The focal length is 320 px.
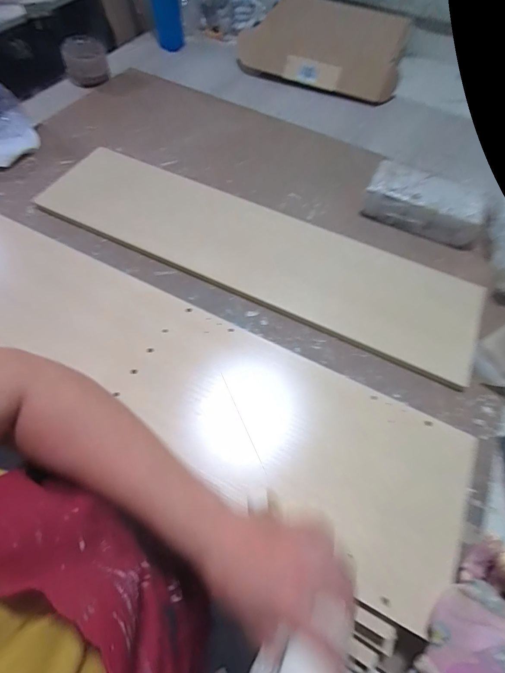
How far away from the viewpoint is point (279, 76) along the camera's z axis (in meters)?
0.88

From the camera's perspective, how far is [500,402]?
46.7cm

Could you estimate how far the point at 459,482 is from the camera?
1.087ft

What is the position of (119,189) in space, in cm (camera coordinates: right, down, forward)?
(-27.3, -30.2, 66.3)

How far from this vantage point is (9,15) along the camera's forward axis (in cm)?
119.8

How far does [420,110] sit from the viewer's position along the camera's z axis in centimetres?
84.3

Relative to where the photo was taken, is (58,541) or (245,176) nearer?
(58,541)

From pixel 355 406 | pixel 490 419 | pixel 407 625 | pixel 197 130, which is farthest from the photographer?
pixel 197 130

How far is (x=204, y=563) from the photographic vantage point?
25.3cm

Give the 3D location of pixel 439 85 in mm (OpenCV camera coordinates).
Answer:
(620, -831, 1069)

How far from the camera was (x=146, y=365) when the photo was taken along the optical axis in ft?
1.27

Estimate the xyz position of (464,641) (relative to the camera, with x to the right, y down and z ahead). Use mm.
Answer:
(164, 237, 251)

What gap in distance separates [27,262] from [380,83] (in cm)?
89.8

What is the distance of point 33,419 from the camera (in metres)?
0.23

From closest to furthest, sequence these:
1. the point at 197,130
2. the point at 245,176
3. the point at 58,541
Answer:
the point at 58,541 → the point at 245,176 → the point at 197,130

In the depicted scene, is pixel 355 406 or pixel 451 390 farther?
pixel 451 390

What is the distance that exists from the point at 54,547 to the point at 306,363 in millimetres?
291

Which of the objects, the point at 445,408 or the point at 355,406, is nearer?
the point at 355,406

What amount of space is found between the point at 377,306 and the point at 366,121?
58.3 cm

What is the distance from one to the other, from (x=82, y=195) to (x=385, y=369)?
65.0 cm

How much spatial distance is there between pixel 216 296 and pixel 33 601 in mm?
420

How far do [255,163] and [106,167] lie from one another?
0.31m

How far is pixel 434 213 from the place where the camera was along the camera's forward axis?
1.872 ft
